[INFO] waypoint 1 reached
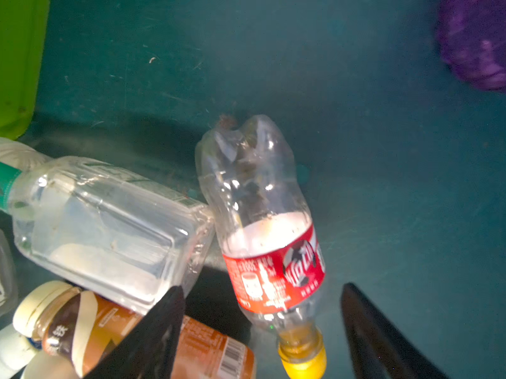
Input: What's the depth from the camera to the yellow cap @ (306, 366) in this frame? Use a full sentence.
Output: Measured from the camera, the yellow cap @ (306, 366) is 12.7 cm away.
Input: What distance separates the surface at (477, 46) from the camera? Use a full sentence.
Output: Looking through the camera, the surface at (477, 46) is about 13.1 cm away.
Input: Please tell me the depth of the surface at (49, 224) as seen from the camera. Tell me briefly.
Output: The depth at the surface at (49, 224) is 11.7 cm.
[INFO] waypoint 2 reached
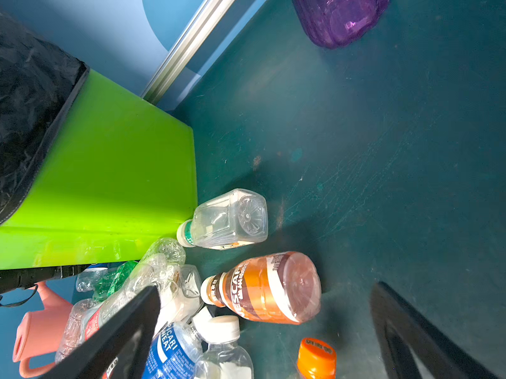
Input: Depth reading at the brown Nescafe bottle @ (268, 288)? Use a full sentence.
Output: The camera sees the brown Nescafe bottle @ (268, 288) at a depth of 19.2 cm.
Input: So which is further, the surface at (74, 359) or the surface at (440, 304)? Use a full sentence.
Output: In this photo, of the surface at (74, 359) and the surface at (440, 304), the more distant one is the surface at (440, 304).
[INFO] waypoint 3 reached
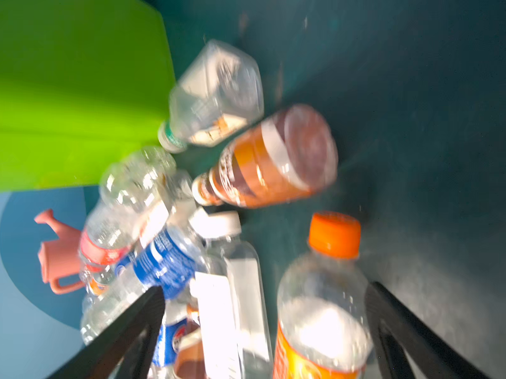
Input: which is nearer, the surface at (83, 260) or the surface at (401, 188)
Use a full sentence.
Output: Looking at the surface at (83, 260) and the surface at (401, 188), the camera sits closer to the surface at (401, 188).
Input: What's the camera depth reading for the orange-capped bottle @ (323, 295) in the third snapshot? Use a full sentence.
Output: Along the camera's viewing axis, the orange-capped bottle @ (323, 295) in the third snapshot is 11.9 cm out.
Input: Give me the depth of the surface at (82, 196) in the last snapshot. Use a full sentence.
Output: The estimated depth of the surface at (82, 196) in the last snapshot from the camera is 79.5 cm.
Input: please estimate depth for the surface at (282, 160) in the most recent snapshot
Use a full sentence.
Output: The distance from the camera to the surface at (282, 160) in the most recent snapshot is 12.3 cm.
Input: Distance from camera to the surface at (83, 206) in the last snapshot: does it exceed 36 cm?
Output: Yes.
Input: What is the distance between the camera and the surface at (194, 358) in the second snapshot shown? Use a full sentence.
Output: The depth of the surface at (194, 358) in the second snapshot shown is 26.6 cm.
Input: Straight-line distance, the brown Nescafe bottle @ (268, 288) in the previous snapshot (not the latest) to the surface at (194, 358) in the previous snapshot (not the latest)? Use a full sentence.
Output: The estimated distance from the surface at (194, 358) in the previous snapshot (not the latest) to the brown Nescafe bottle @ (268, 288) in the previous snapshot (not the latest) is 15.4 cm.
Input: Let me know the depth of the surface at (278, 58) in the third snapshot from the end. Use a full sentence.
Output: The distance between the lens and the surface at (278, 58) in the third snapshot from the end is 15.8 cm.
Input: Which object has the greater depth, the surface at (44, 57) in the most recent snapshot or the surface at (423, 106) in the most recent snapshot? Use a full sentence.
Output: From the camera's viewpoint, the farther of the surface at (44, 57) in the most recent snapshot and the surface at (423, 106) in the most recent snapshot is the surface at (44, 57) in the most recent snapshot.
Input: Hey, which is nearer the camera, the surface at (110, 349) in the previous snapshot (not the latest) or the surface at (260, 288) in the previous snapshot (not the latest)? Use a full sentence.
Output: The nearer to the camera, of the surface at (110, 349) in the previous snapshot (not the latest) and the surface at (260, 288) in the previous snapshot (not the latest), is the surface at (110, 349) in the previous snapshot (not the latest).
